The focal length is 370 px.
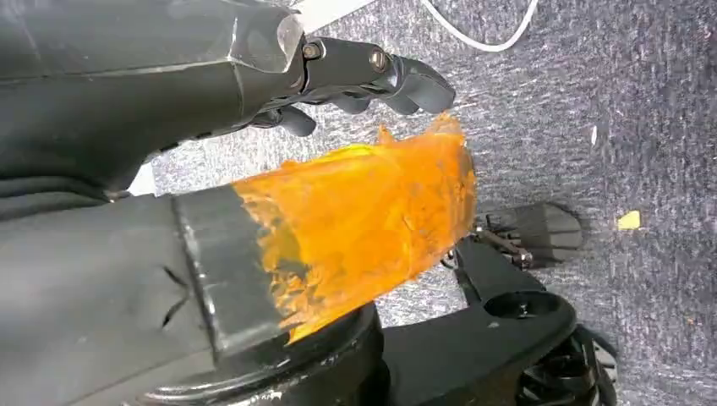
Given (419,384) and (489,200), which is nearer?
(419,384)

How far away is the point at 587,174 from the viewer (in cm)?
52.6

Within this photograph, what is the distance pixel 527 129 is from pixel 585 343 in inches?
16.92

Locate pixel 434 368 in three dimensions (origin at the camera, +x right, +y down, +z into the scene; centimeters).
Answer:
(3.7, 8.0, 17.9)

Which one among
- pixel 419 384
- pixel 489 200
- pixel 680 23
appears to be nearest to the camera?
pixel 419 384

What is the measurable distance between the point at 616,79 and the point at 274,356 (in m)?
0.565

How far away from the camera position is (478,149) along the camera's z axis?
2.014 feet

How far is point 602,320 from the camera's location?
1.798 ft

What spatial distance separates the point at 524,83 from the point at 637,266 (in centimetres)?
30.9

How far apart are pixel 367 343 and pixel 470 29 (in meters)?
0.582

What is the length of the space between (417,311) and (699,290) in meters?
0.442

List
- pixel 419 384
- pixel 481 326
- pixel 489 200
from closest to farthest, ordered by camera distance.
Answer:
pixel 419 384 < pixel 481 326 < pixel 489 200

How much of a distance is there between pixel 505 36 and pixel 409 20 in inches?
6.83

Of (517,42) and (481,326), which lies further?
(517,42)

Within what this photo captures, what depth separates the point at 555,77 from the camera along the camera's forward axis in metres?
0.529

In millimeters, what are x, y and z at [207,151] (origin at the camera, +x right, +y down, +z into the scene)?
(-446, -160, 1090)

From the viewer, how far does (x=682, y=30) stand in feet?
1.455

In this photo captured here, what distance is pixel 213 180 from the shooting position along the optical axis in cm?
109.5

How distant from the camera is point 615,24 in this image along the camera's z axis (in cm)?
47.9

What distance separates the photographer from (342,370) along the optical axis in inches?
5.57

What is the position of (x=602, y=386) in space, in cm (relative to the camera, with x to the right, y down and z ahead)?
(14.0, 10.4, 20.8)

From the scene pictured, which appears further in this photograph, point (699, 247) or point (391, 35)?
point (391, 35)

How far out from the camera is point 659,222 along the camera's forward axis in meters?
0.488
